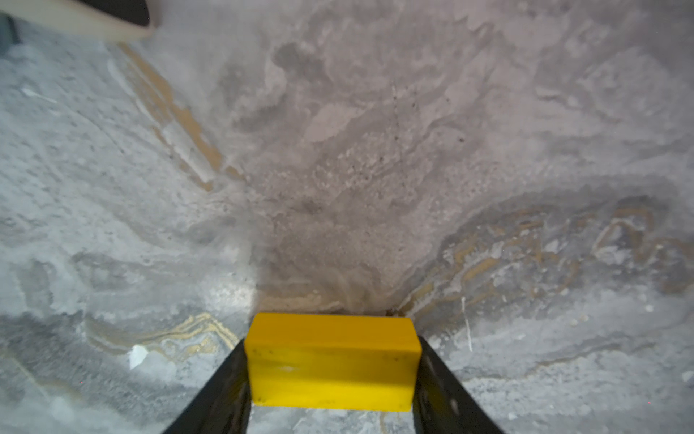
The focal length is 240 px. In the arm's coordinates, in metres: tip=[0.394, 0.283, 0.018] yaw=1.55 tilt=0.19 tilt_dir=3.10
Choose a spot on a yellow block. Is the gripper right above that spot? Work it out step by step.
Yellow block: pixel (332, 361)
Spot straight below the gripper: (335, 353)
Gap right in the image ≈ -0.001 m
Gap up in the image ≈ 0.011 m, ignoring height (the point only appears below the landing spot because of the viewpoint)
Image right, in the arm's axes = (cos(yaw), sin(yaw)) = (cos(1.55), sin(1.55)) = (0.021, 1.000)
Image up, in the arm's axes = (-sin(yaw), cos(yaw)) = (-1.000, 0.021)
Move = gap right · image right + gap up · image up = -0.001 · (0.021, 1.000) + 0.011 · (-1.000, 0.021) = (-0.011, -0.001) m
Target = tip + move = (0.394, 0.283) + (-0.011, -0.001) = (0.383, 0.282) m
Length of the move = √((-0.011)² + (-0.001)²) = 0.011 m
Lined up (within 0.02 m)? 0.011 < 0.02, so yes
